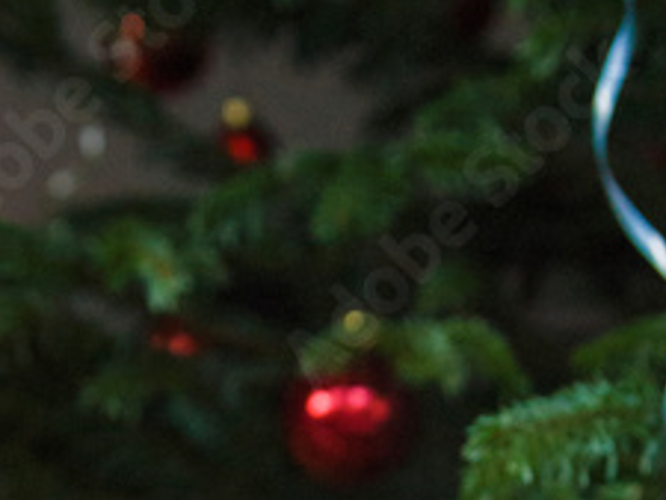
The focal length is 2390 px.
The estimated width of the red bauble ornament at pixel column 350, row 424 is 6.1 cm.
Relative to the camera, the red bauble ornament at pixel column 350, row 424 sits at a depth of 108.4 cm.
